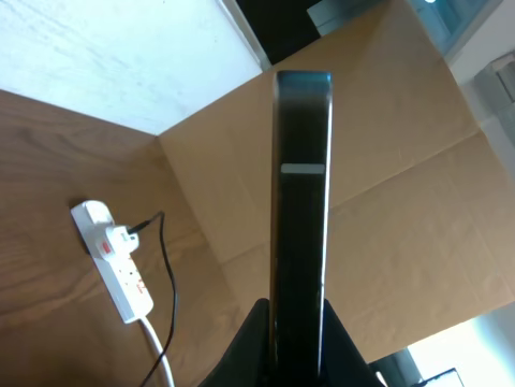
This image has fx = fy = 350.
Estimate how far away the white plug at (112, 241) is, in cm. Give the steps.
True size ≈ 21.0 cm
Endpoints: (92, 200), (147, 313)
Apparent size = √((147 − 92)² + (313 − 200)²) = 126 px
Depth = focal length × true size / apparent size = 350 × 21.0 / 126 = 58.3 cm
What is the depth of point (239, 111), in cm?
98.3
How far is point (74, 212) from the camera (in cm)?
56.3
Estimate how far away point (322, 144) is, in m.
0.064
